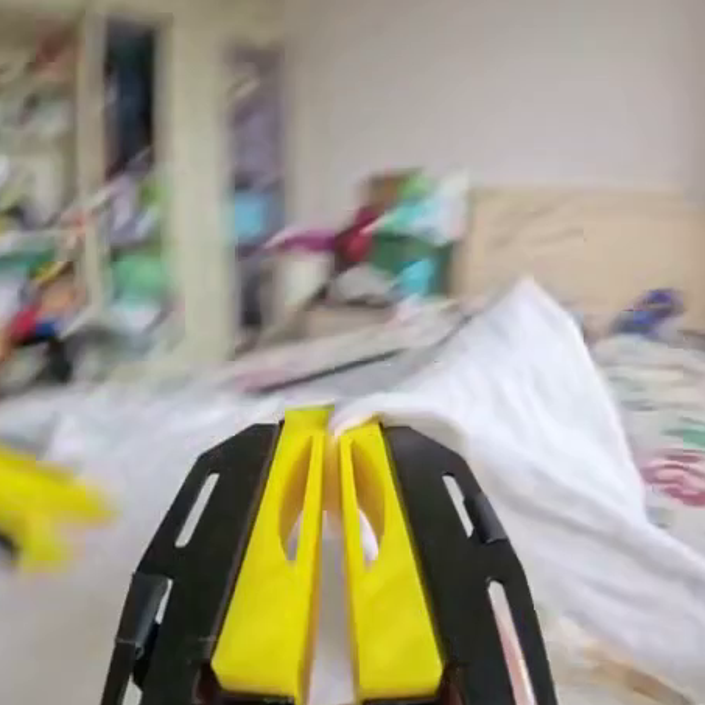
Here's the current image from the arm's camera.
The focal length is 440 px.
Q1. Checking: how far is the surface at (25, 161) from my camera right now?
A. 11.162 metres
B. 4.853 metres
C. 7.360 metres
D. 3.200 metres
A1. B.

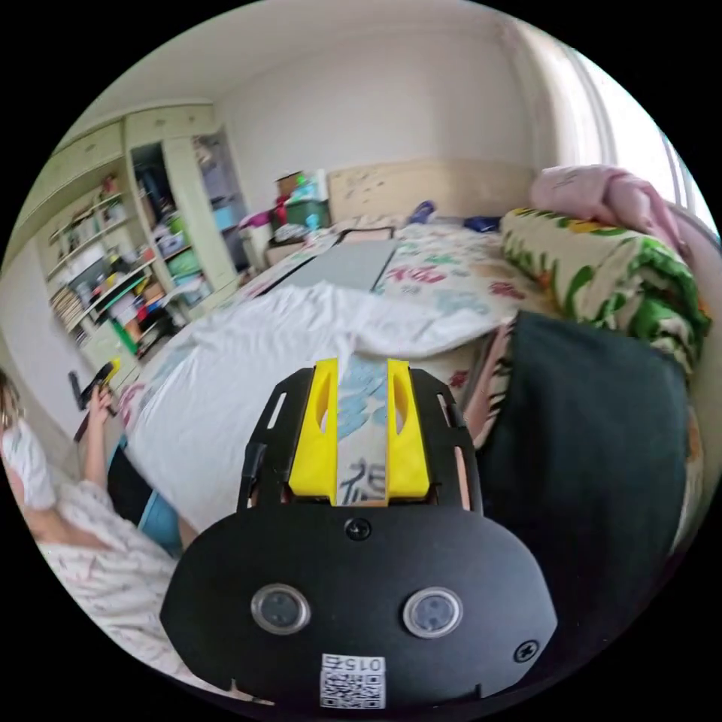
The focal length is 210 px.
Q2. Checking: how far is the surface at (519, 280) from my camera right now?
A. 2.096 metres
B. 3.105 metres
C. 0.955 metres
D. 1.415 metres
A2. D.

